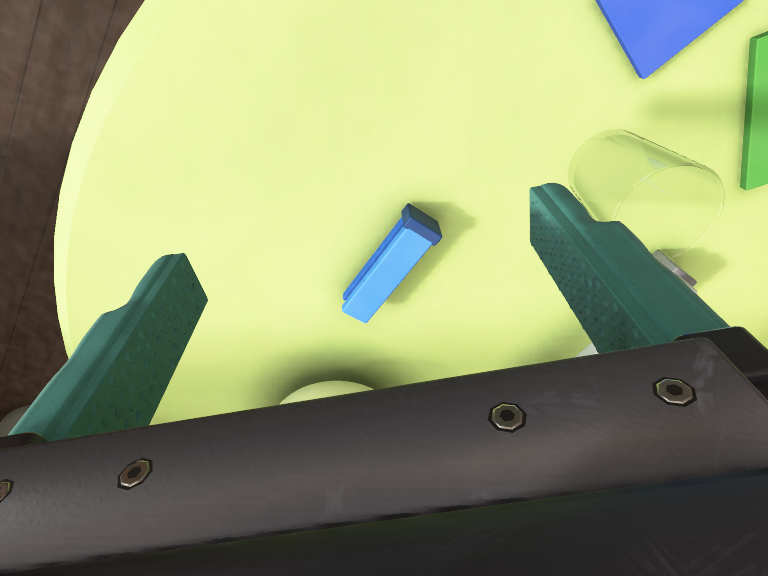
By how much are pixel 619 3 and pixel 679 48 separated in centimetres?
5.5

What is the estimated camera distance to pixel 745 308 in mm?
446

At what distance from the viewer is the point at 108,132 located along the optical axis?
1.097 ft

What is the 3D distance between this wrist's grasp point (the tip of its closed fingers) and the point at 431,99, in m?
0.218

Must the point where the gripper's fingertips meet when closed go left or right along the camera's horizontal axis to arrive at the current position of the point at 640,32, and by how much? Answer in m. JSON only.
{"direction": "right", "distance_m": 0.176}

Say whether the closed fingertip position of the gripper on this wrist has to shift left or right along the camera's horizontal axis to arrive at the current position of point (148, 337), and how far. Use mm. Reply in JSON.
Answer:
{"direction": "left", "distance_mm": 54}

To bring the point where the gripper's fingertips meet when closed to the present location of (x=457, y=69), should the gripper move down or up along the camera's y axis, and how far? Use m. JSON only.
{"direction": "up", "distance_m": 0.137}

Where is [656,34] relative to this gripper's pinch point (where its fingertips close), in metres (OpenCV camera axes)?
(0.187, -0.153, 0.151)

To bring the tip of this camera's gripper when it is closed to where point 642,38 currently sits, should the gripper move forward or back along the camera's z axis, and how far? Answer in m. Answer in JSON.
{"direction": "forward", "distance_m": 0.152}

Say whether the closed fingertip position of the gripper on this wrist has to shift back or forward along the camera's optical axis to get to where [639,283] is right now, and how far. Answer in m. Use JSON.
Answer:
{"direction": "back", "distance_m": 0.058}

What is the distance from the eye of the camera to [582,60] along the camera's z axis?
31.8 centimetres

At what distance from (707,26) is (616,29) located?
0.060 m

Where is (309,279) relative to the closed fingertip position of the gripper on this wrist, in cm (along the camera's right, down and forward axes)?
(-5.8, 0.6, 25.9)

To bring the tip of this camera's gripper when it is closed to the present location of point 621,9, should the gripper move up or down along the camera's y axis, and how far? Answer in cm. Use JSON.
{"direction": "up", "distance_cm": 16.4}

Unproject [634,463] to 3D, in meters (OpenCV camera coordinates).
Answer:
(0.028, 0.019, 0.051)

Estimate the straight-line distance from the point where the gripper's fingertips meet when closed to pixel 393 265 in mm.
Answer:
222

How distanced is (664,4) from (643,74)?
41 millimetres

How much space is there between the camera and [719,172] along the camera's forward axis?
0.367 metres

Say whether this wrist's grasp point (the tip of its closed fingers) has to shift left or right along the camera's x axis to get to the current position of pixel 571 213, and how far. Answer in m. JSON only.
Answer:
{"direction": "right", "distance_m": 0.058}

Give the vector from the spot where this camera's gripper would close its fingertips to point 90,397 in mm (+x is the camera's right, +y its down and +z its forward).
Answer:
(-54, 37, -53)
